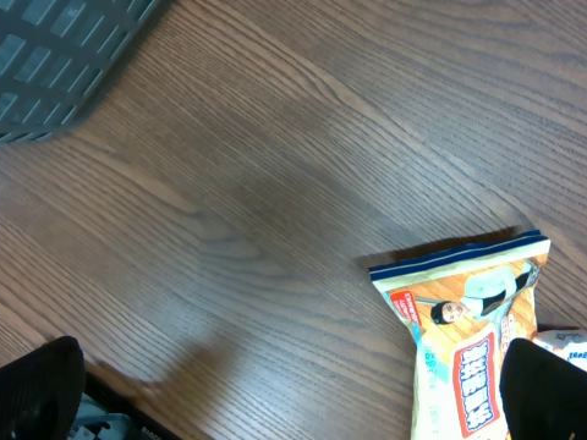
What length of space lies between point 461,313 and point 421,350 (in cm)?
4.0

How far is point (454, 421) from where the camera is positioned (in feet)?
1.04

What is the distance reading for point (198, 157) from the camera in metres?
0.36

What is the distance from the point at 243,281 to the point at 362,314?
0.366 ft

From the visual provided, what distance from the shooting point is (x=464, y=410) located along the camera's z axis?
12.48 inches

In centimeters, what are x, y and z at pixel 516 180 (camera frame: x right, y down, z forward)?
(18.6, -3.3, 33.4)

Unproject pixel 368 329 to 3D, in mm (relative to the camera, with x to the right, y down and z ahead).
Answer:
(68, 99, 360)

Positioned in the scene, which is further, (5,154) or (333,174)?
(5,154)

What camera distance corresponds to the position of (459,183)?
338 millimetres

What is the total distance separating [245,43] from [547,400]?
335mm

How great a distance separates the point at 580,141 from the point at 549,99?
4.2cm

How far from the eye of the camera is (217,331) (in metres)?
0.37

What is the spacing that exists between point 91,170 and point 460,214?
0.34 m

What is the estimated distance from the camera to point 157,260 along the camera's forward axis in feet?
1.22

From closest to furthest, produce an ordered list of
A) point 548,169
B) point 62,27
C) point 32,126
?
point 62,27
point 32,126
point 548,169

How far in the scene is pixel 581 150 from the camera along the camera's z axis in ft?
1.07

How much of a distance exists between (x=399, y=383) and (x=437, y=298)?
0.11 meters

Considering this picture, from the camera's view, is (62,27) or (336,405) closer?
(62,27)

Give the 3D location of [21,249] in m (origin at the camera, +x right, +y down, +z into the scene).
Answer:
(-0.268, 0.029, 0.382)

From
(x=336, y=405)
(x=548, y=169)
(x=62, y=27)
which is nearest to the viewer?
(x=62, y=27)

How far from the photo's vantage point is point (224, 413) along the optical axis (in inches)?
15.04

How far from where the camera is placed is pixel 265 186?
0.35 metres

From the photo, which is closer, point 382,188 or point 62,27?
point 62,27
